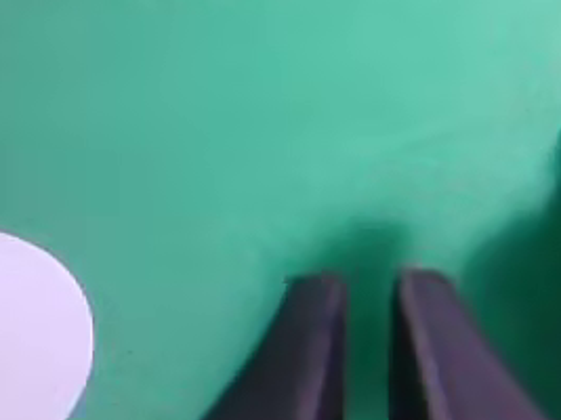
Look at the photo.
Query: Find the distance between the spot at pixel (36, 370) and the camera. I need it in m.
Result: 0.39 meters or so.
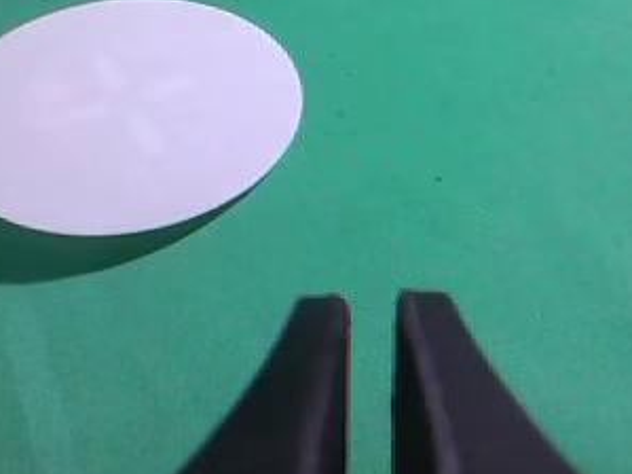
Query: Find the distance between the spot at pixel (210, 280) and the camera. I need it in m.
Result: 0.30 meters or so.
